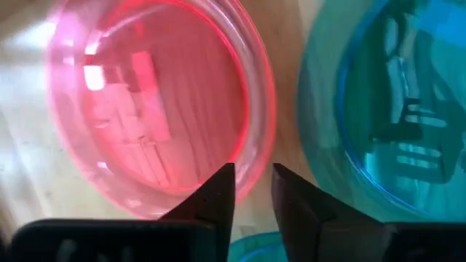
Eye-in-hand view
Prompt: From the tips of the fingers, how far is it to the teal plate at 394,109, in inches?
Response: About 2.7 in

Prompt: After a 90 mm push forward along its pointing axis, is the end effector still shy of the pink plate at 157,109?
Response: No

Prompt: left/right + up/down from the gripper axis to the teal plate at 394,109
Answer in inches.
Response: 2.5 in right; 1.1 in up

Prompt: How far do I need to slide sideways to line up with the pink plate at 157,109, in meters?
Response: 0.059 m left

